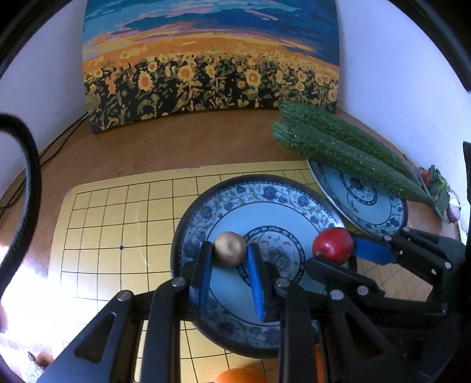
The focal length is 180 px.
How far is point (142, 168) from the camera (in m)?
0.179
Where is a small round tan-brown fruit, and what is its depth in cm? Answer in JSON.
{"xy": [230, 248], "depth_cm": 11.0}
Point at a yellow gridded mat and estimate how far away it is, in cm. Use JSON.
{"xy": [103, 221], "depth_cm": 13.5}
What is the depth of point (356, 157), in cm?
14.7
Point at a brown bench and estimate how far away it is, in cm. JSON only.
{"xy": [177, 147], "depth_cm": 20.4}
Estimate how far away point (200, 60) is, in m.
0.206
